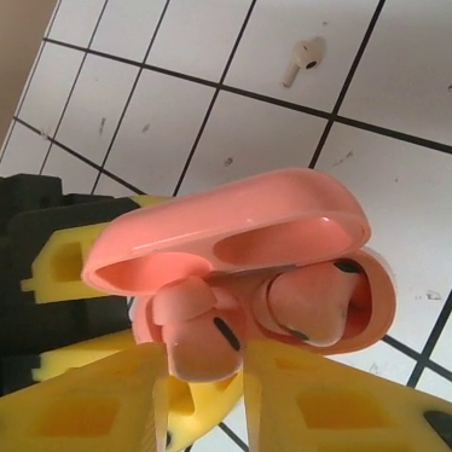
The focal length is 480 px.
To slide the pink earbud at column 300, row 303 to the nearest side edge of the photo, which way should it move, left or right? right
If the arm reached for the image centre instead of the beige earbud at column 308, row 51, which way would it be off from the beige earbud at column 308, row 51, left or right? left
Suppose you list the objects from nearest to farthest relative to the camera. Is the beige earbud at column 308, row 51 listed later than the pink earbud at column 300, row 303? yes
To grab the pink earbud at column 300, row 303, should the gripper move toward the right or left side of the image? right
